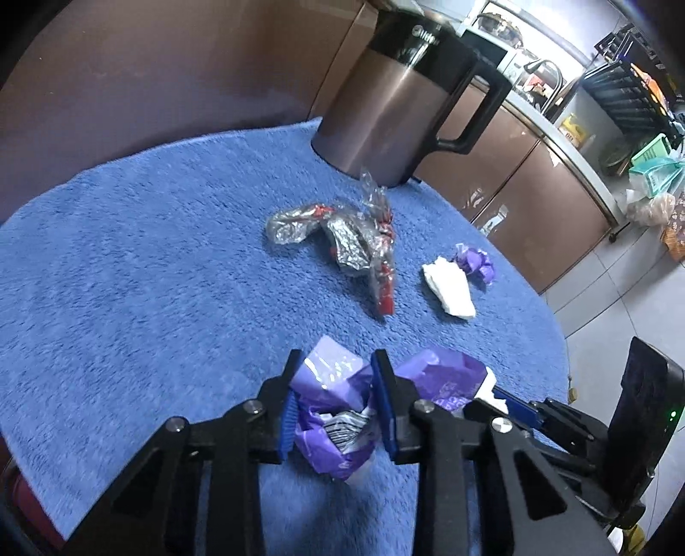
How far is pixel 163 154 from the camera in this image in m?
0.206

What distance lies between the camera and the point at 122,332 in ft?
0.366

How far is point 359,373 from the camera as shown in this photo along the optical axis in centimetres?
10.2

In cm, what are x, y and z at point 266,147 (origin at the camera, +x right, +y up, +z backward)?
(-8.8, 17.3, -28.3)

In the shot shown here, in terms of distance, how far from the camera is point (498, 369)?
21.8cm

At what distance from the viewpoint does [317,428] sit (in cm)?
9.0

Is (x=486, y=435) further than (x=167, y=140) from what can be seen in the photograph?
No

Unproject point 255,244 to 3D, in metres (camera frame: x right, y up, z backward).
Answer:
(-0.062, 0.032, -0.189)

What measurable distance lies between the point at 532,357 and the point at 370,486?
264mm

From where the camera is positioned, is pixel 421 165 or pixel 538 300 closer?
pixel 538 300

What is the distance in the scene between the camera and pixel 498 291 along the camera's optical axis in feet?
1.007

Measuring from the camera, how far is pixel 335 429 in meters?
0.092

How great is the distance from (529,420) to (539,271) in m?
1.001

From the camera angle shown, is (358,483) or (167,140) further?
(167,140)

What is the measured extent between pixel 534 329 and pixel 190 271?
1.343 feet

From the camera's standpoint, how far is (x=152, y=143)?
215mm

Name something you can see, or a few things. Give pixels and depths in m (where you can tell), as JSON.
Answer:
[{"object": "grey tiled floor", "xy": [612, 310]}, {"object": "black dish rack", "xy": [629, 94]}, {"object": "crinkled silver-and-red wrapper", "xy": [343, 240], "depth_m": 0.184}, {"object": "purple wrapper", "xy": [334, 411], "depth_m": 0.095}, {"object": "tall metal jug", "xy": [385, 111], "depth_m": 0.254}]

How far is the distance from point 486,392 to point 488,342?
9.7cm
